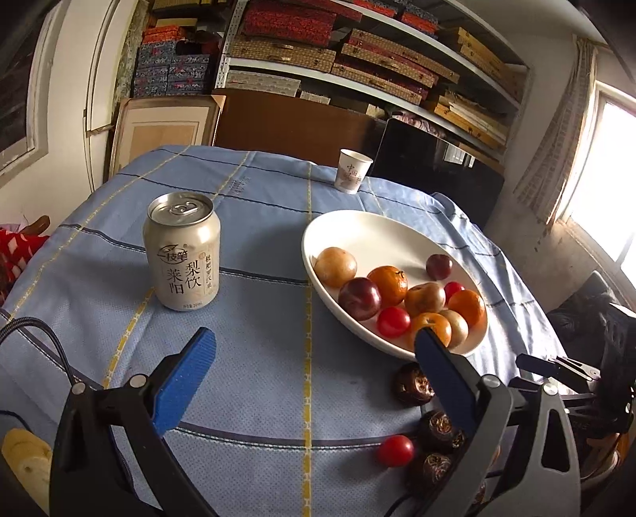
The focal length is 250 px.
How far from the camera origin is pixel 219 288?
23.0cm

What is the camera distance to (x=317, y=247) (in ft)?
0.931

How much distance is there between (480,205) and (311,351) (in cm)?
168.3

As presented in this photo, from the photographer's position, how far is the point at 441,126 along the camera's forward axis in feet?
3.893

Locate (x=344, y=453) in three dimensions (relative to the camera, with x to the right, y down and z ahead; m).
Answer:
(0.022, 0.140, 0.138)

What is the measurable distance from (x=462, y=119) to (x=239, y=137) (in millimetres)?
1307

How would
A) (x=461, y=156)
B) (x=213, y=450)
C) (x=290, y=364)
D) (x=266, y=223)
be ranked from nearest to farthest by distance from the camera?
(x=213, y=450), (x=290, y=364), (x=266, y=223), (x=461, y=156)

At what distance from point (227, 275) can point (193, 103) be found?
47.64 inches

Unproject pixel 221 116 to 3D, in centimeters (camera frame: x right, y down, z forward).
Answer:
(-49.1, -76.7, 105.3)

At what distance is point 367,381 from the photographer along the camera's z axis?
0.192 metres

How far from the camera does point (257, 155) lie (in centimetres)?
55.2

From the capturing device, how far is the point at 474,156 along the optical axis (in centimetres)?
123.3

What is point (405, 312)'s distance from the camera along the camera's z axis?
0.214m

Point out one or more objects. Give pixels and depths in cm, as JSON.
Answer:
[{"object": "white plate", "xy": [370, 235], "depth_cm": 36.3}, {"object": "paper cup", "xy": [353, 171], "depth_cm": 48.2}, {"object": "small tomato", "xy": [396, 450], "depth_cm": 12.8}, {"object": "drink can", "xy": [183, 255], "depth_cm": 15.6}]

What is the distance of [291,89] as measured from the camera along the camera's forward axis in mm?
1068

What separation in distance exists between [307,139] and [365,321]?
1188 millimetres

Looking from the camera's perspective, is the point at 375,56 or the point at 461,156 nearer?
the point at 375,56

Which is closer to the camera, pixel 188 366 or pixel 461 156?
pixel 188 366
